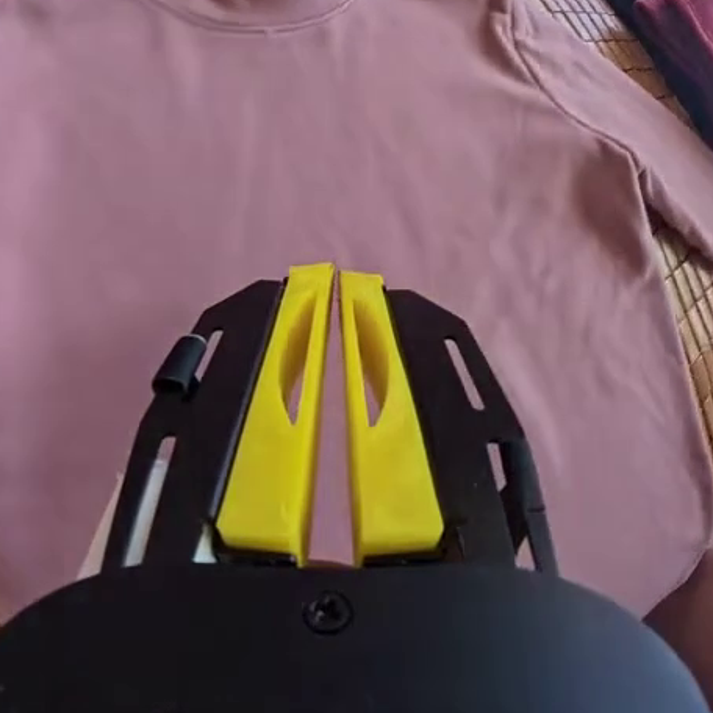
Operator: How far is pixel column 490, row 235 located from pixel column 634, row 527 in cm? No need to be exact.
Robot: My estimate is 23 cm.
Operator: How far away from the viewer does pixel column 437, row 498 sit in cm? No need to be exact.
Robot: I'd estimate 7 cm.
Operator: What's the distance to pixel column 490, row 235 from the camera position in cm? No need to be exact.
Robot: I'd estimate 25 cm.
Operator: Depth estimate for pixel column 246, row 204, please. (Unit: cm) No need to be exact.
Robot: Roughly 21 cm from the viewpoint.
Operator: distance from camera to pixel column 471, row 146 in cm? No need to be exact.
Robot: It's 26 cm away.
